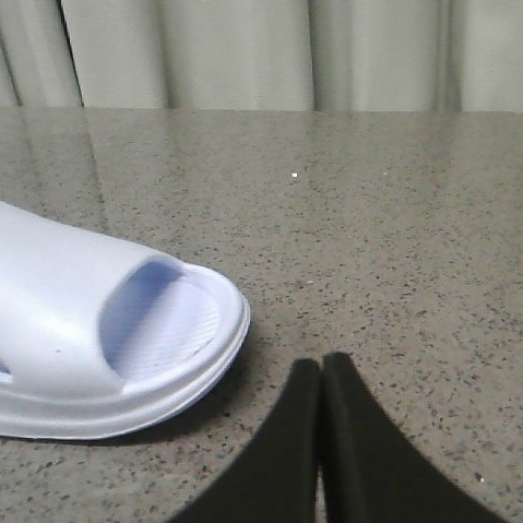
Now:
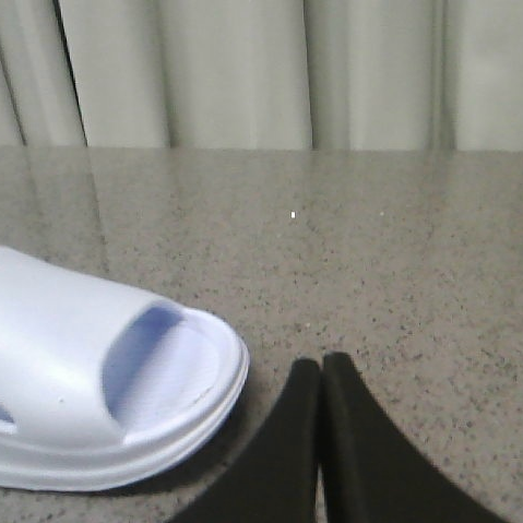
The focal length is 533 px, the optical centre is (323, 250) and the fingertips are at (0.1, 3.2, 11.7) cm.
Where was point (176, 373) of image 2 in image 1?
[176, 327]
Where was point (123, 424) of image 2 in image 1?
[122, 375]
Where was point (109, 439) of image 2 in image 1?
[108, 389]
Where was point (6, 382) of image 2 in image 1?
[2, 333]
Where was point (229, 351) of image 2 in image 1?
[230, 306]
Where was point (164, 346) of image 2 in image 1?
[163, 300]
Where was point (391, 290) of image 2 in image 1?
[395, 249]
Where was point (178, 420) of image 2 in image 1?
[177, 372]
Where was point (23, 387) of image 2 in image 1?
[20, 338]
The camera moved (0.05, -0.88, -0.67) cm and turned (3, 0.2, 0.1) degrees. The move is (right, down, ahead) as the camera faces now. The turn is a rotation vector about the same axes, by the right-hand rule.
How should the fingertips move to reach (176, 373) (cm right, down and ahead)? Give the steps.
In image 1: (176, 327)
Lens distortion: small
With the camera's turn undone = (176, 327) rotated by (-3, -0.2, -0.1) degrees = (173, 356)
Shift in y = 356 - 373 = -17 px
Pixels from centre = 356 - 250 = 106 px
Depth = (focal length * move down - pixels from centre * move ahead) / shift = (533 * (-0.88) - 106 * (-0.67)) / (-17) = (-469.04 - (-71.02)) / (-17) = -398.02 / (-17) = 23.4 cm
Right of the camera = (x - centre x) * depth / focal length = (176 - 323) * 23.4 / 533 = -6.5 cm
Down from the camera = (y - centre y) * depth / focal length = (373 - 250) * 23.4 / 533 = 5.4 cm
Offset = (right, down, depth) - fingertips = (-6.5, 5.4, 23.4) - (0.1, 3.2, 11.7) = (-6.6, 2.2, 11.7) cm
Between the fingers? no
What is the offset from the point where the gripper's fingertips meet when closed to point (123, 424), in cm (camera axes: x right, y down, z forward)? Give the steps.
In image 1: (122, 375)
Lens distortion: small
With the camera's turn undone = (122, 375) rotated by (-3, -0.2, -0.1) degrees = (117, 405)
Shift in y = 405 - 424 = -19 px
Pixels from centre = 405 - 250 = 155 px
Depth = (focal length * move down - pixels from centre * move ahead) / shift = (533 * (-0.88) - 155 * (-0.67)) / (-19) = (-469.04 - (-103.85)) / (-19) = -365.19 / (-19) = 19.2 cm
Right of the camera = (x - centre x) * depth / focal length = (123 - 323) * 19.2 / 533 = -7.2 cm
Down from the camera = (y - centre y) * depth / focal length = (424 - 250) * 19.2 / 533 = 6.3 cm
Offset = (right, down, depth) - fingertips = (-7.2, 6.3, 19.2) - (0.1, 3.2, 11.7) = (-7.3, 3.1, 7.5) cm
Between the fingers? no
